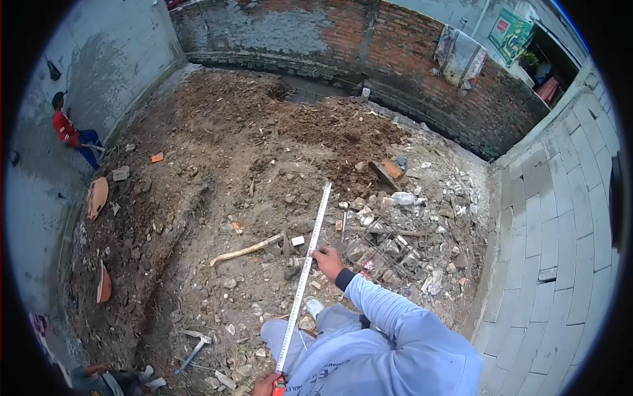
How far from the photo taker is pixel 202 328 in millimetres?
1151

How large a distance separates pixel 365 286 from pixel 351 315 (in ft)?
0.807

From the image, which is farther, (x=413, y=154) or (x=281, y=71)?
(x=281, y=71)

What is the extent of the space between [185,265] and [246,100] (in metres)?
1.816

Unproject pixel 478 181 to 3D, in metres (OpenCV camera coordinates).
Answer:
(1.974, -0.250, 1.843)

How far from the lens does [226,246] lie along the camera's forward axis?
1.416m

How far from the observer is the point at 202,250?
54.11 inches

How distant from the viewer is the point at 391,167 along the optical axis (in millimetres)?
1511

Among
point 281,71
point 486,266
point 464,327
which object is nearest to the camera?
point 464,327

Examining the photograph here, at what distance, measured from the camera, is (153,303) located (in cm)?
121.3

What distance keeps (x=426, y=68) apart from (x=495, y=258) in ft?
7.386

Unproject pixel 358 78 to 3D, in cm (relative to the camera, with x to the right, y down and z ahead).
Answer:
(57.1, -163.5, 229.2)

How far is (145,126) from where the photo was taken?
1.913 metres

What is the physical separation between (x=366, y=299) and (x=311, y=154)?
1318 millimetres

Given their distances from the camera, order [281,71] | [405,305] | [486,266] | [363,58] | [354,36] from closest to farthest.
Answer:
[405,305] < [486,266] < [354,36] < [363,58] < [281,71]

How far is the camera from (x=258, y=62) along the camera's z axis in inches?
99.62

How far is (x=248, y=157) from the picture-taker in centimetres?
183.9

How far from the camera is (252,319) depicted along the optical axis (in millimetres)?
1185

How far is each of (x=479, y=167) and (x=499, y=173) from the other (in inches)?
14.88

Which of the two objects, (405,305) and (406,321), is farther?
(405,305)

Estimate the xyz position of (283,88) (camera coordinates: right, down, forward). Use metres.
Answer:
(-0.431, -1.538, 2.411)

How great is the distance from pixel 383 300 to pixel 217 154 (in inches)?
76.98
